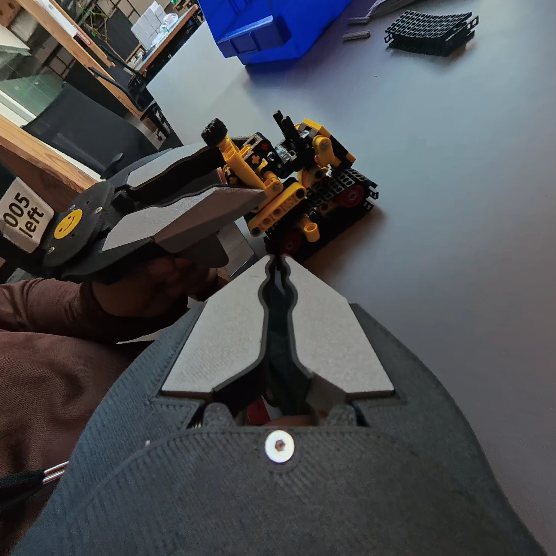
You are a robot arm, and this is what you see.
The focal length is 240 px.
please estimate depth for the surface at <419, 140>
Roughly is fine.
Looks like 6 in.
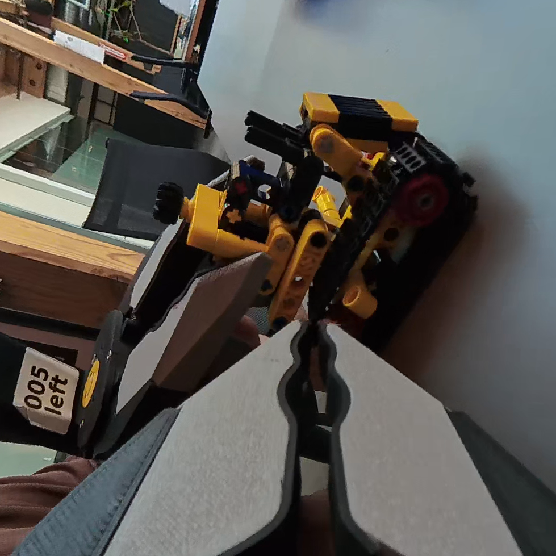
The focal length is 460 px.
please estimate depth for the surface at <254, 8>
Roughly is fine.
Looks like 28 in.
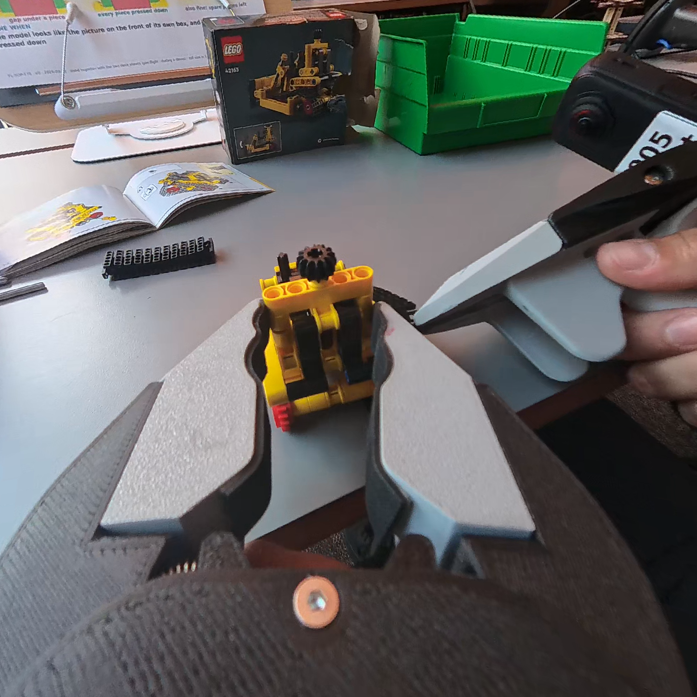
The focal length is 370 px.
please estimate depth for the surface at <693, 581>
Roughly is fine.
Looks like 10 in.
